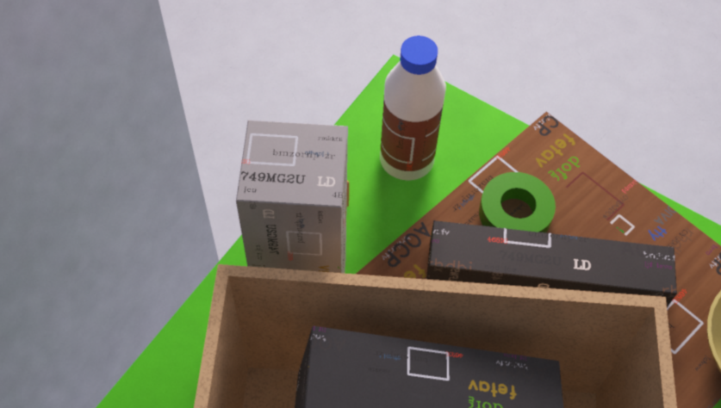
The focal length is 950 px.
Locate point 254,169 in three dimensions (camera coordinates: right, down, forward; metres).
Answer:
(-0.071, -0.024, 0.638)

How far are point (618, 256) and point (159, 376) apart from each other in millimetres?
393

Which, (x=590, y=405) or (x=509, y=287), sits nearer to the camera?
(x=509, y=287)

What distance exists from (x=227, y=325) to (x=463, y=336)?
0.562 ft

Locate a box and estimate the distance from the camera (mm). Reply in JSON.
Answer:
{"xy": [549, 261], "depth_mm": 789}

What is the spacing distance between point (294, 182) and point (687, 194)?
1.521 metres

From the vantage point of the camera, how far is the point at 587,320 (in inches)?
25.68

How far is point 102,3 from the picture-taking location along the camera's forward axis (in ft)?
3.544

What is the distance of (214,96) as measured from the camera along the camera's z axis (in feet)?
6.807

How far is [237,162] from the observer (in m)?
1.988

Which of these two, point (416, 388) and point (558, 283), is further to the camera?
point (558, 283)

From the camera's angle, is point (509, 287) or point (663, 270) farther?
point (663, 270)

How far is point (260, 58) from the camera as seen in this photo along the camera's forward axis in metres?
2.134

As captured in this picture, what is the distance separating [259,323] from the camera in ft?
2.285

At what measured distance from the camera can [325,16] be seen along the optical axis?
220.1 centimetres

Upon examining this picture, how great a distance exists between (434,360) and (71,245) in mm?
798

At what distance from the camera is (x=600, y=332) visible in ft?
2.191

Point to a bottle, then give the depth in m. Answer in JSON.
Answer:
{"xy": [412, 110], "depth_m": 0.784}

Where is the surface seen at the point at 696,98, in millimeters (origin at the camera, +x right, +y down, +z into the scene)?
(746, -234, 2101)
